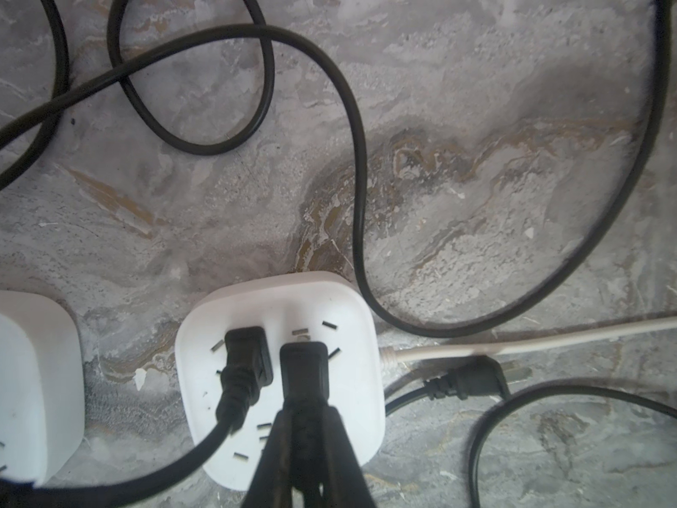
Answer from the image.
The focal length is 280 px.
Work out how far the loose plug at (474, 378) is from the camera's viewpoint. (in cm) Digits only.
15.9

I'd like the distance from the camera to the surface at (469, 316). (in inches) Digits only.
7.0

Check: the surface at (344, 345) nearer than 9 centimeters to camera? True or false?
false

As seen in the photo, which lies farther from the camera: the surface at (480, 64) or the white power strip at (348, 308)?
surface at (480, 64)

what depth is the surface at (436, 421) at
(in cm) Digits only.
18.3

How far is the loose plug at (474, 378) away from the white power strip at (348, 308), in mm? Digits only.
82

